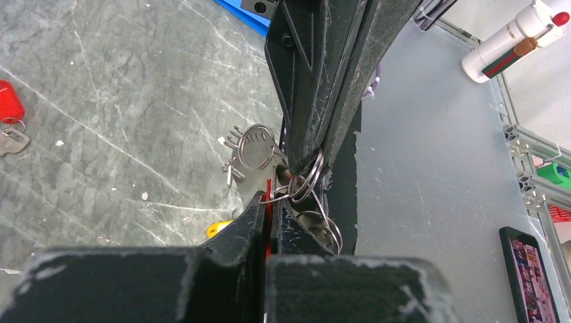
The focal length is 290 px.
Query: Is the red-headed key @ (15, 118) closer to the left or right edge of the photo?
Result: left
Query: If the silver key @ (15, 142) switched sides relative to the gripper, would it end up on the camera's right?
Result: yes
